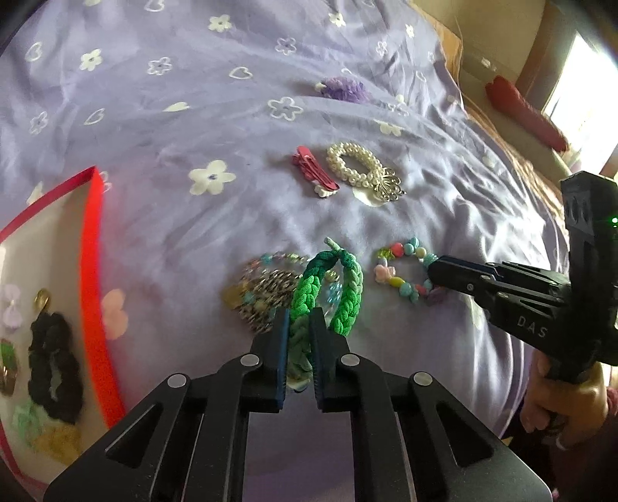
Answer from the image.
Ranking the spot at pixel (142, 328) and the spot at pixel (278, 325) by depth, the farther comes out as the spot at pixel (142, 328).
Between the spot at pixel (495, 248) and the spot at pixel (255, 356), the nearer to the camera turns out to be the spot at pixel (255, 356).
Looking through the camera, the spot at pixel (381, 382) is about seven centimetres away.
